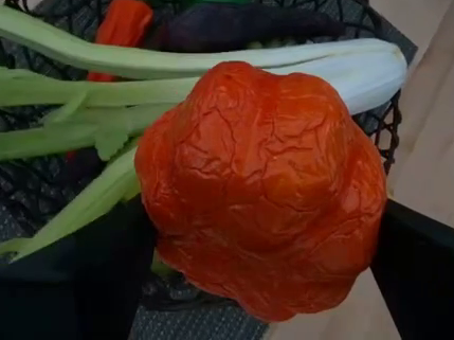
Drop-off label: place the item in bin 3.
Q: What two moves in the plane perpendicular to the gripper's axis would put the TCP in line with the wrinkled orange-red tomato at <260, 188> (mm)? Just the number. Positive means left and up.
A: [4, 23]
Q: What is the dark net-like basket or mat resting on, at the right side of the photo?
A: It is next to or on a light, wood-like surface.
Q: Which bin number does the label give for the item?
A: Bin 3
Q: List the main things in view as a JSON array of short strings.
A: ["wrinkled orange-red vegetable", "pale green stalks", "white bulb-like vegetable end", "dark purple vegetable", "dark netting", "black gripper fingers"]
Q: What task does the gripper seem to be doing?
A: It seems to be picking up or placing a wrinkled orange-red vegetable among other vegetables.
